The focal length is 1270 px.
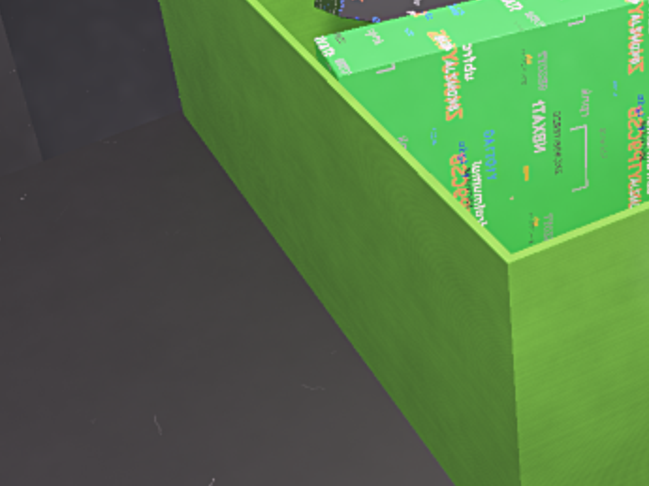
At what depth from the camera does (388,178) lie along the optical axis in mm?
687

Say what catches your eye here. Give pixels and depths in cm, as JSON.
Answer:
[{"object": "box", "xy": [578, 87], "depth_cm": 84.8}]

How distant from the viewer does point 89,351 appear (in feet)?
2.981

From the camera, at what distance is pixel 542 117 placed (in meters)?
0.854

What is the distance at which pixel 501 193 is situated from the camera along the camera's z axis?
880 mm

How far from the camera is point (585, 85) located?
2.785ft

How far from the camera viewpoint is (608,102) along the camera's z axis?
0.862m

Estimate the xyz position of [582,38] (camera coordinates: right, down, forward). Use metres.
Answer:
(0.170, -0.135, 0.827)

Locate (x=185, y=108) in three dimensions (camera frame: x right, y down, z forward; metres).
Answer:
(-0.126, -0.122, 1.147)

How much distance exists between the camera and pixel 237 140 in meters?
0.993

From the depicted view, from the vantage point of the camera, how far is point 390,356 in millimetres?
801
